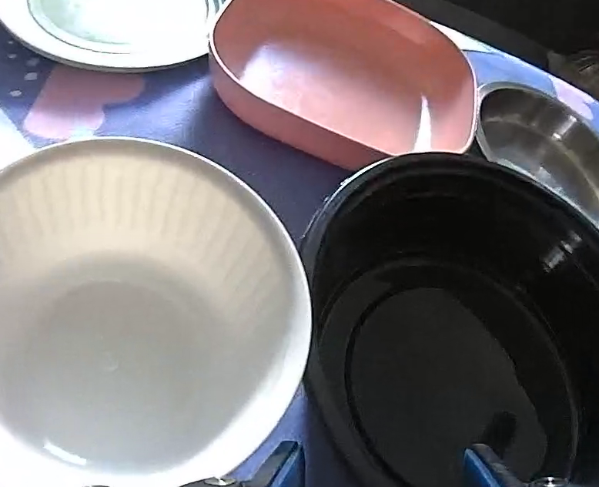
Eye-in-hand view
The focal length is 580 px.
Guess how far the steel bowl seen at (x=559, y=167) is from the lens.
Maybe 34.1 centimeters.
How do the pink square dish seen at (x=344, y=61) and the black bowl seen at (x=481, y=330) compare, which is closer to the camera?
I'd say the black bowl.
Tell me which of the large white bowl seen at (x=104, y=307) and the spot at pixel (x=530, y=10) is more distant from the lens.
The farther one is the spot at pixel (x=530, y=10).
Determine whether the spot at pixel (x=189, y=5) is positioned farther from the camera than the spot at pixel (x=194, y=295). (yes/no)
yes
